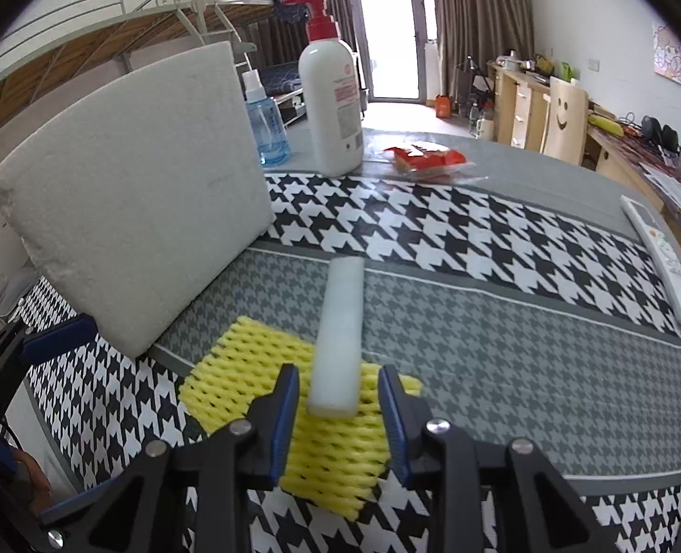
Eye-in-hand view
### Estimate the distance from the camera to the white foam bar seen at (340, 338). [inches]
5.5

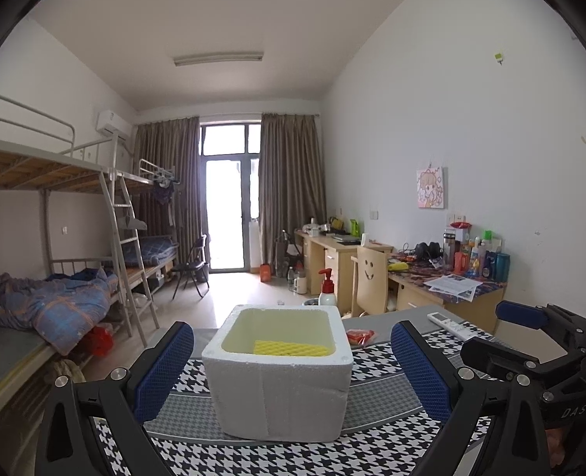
### Estimate the distance from the camera to the spot at pixel (98, 337). [inches]
48.7

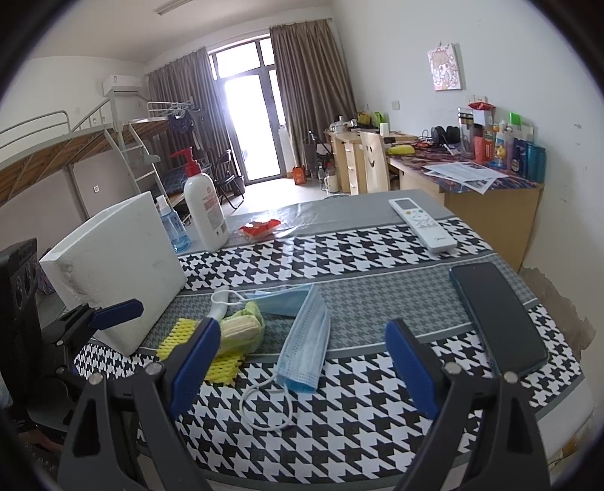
### Estimate the distance from the camera to the spot at pixel (261, 202). [inches]
117.7

